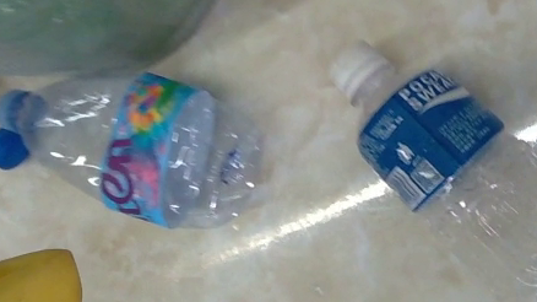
Does nudging the colourful blue label at (136, 156) toward the right edge of the picture mean closing in on the blue POCARI SWEAT label at (430, 128) sideways?
yes
If this photo were rotated 90 degrees clockwise, would the colourful blue label at (136, 156) be below or above the blue POCARI SWEAT label at (430, 128)?
above
